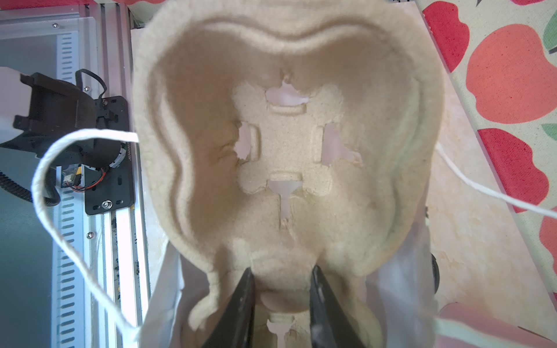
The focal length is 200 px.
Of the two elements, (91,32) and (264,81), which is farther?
(91,32)

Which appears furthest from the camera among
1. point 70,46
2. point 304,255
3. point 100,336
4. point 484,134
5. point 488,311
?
point 484,134

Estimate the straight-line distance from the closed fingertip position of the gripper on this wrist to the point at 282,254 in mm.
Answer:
11

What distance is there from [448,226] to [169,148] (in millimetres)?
511

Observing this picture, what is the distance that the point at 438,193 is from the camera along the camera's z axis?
406 mm

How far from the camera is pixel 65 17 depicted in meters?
0.416

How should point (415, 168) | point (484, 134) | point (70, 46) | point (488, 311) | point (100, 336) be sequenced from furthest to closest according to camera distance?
point (484, 134) > point (70, 46) > point (488, 311) > point (100, 336) > point (415, 168)

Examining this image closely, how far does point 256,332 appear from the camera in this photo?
0.100 meters

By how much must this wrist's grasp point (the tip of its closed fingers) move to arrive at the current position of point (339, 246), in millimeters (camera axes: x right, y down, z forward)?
(31, -12, 8)

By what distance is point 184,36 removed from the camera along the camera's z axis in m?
0.063

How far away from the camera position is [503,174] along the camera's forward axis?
1.455 ft

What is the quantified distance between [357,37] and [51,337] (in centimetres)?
50.0

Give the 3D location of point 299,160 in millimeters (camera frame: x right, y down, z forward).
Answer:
(12, -4, 112)

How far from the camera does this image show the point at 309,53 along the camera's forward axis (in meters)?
0.068

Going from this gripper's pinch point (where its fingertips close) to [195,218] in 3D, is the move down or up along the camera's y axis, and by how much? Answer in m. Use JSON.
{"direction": "up", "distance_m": 0.030}

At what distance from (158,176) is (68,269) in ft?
1.294

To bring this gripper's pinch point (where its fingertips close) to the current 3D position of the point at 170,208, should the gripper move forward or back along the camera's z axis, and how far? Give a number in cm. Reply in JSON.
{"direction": "back", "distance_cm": 1.7}

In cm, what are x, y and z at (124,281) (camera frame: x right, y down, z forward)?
(-24.8, 16.9, 31.1)

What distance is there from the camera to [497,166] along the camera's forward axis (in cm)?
45.1

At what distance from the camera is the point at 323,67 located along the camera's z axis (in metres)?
0.078

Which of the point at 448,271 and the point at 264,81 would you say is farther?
the point at 448,271

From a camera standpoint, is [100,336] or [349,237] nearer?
[349,237]

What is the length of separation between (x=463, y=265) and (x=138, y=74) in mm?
549

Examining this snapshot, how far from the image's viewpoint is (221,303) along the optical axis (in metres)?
0.093

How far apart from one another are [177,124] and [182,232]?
0.042 metres

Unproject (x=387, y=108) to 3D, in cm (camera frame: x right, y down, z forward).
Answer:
(4.5, -2.3, 8.0)
